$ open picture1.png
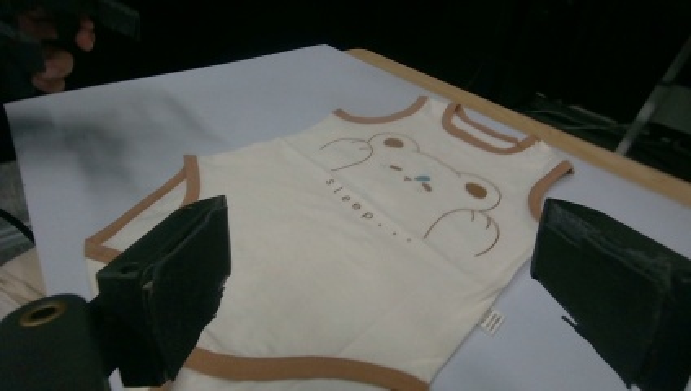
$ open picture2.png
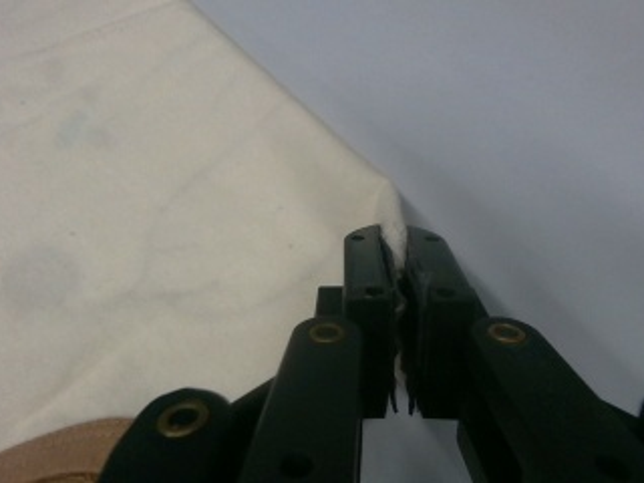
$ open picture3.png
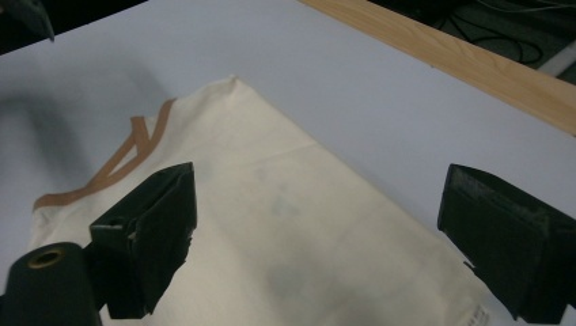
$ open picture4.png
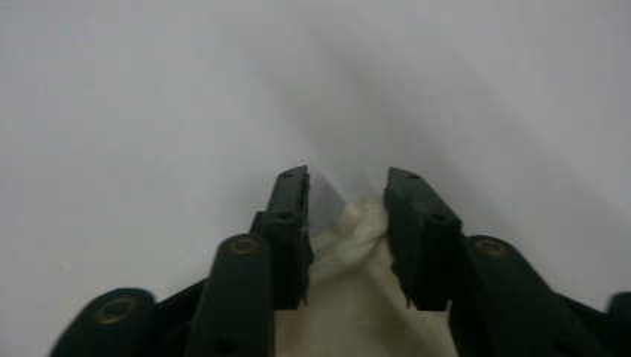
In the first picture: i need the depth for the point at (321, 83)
0.541 metres

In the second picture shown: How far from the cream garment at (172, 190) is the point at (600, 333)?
0.125 metres

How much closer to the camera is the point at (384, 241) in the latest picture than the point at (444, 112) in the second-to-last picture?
0.177 metres

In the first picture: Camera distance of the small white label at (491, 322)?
0.239 metres

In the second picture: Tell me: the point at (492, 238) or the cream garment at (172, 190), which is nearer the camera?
the point at (492, 238)

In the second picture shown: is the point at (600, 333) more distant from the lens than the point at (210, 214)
no

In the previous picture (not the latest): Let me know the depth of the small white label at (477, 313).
0.168 metres

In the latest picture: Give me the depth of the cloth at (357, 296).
0.085 metres

